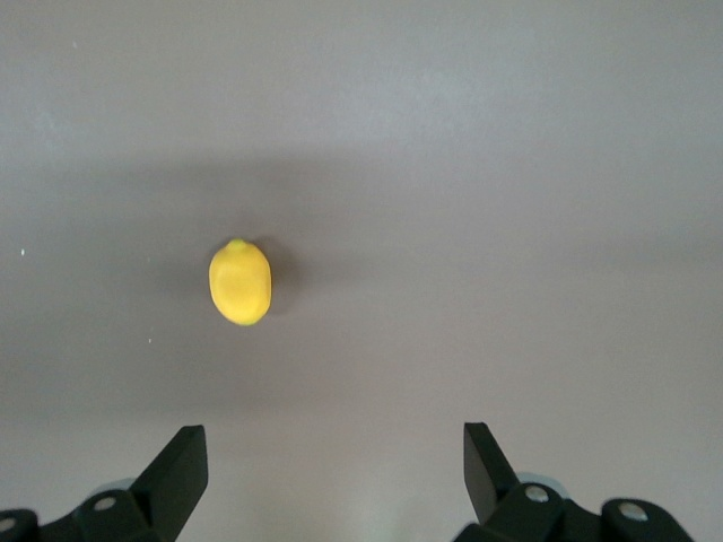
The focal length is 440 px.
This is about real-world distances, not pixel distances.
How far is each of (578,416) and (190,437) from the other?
55.0 cm

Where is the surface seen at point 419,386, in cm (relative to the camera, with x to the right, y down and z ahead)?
(6.8, 13.9, 53.4)

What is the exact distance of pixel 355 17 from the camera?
0.410 metres

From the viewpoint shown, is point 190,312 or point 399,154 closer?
point 399,154

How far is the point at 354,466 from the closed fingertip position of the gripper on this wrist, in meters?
0.446

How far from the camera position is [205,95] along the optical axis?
42.5cm

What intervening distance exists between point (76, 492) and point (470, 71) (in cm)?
69.2

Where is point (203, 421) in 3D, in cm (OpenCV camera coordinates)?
(-19.8, 18.4, 53.7)

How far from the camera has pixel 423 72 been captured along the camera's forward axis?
42.7cm

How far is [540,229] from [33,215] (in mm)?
541

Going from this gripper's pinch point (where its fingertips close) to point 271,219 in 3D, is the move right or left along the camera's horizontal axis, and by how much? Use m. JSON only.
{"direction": "left", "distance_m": 0.088}

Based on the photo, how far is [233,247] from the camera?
17.13 inches

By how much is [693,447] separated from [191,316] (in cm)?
66.8

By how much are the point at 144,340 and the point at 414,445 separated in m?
0.354

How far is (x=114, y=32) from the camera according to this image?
1.329 feet

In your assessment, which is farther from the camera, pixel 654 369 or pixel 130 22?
pixel 654 369

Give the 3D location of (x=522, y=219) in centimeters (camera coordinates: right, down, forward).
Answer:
(17.2, -5.8, 47.6)

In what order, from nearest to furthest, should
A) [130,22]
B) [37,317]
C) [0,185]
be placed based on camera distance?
[130,22], [0,185], [37,317]

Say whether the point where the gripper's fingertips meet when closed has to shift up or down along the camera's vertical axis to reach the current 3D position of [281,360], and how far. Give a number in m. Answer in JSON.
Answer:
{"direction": "down", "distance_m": 0.044}

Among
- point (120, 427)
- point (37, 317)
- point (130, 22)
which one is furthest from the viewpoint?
point (120, 427)

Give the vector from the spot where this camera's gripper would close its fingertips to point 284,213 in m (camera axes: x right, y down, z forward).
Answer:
(-0.074, -0.122, 0.300)

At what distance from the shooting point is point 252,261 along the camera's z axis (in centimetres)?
43.0

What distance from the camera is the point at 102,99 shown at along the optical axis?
1.385 ft

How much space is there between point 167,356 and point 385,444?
0.289 meters

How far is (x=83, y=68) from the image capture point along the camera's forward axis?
41.3cm

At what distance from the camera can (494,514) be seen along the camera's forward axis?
0.332 feet

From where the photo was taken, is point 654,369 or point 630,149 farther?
point 654,369
